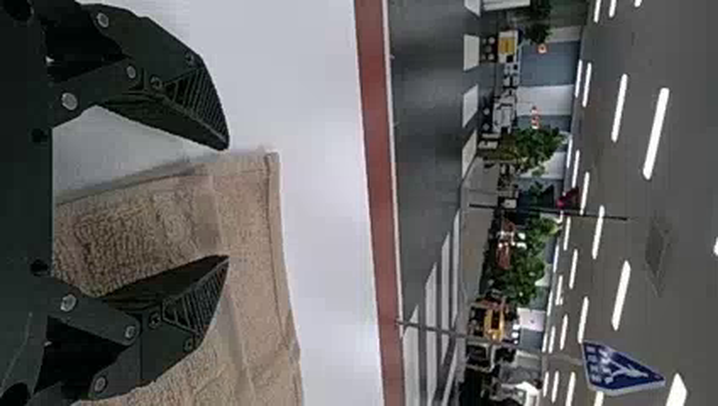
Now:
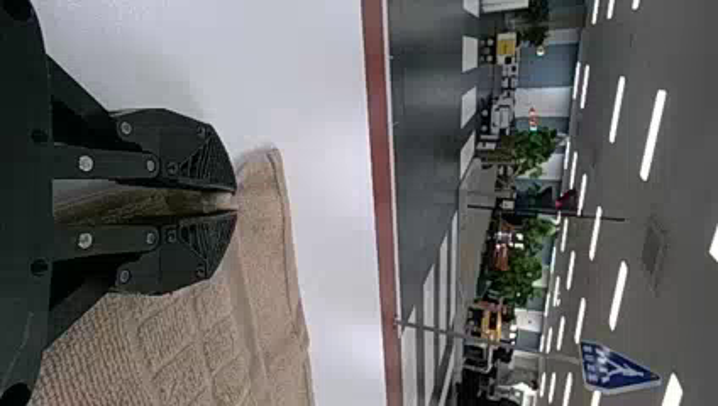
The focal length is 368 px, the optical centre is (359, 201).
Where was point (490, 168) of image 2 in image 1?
[492, 167]
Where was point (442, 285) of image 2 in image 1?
[444, 284]
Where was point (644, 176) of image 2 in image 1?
[647, 175]
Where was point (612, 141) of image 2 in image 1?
[614, 139]
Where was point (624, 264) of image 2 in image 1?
[627, 264]
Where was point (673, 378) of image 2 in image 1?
[677, 378]
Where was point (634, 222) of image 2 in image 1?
[637, 221]
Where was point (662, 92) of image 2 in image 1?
[665, 90]
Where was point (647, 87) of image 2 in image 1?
[650, 85]
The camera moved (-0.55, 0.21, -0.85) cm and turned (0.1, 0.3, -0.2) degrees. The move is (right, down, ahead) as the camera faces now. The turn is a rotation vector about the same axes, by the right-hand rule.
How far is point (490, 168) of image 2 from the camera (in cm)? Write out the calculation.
Same point in image 1: (492, 167)
Lens distortion: small
With the camera's turn undone = (492, 167) rotated by (-0.1, -0.3, 0.2) degrees = (490, 168)
Disparity in x = 490 − 490 = 0 px, too small to triangulate
Estimated depth ≈ 904.0 cm
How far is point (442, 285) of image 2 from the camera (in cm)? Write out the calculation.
Same point in image 1: (444, 284)
Lens distortion: small
With the camera's turn undone = (444, 284) rotated by (-0.1, -0.3, 0.2) degrees = (442, 285)
Disparity in x = 442 − 442 = 0 px, too small to triangulate
Estimated depth ≈ 568.9 cm
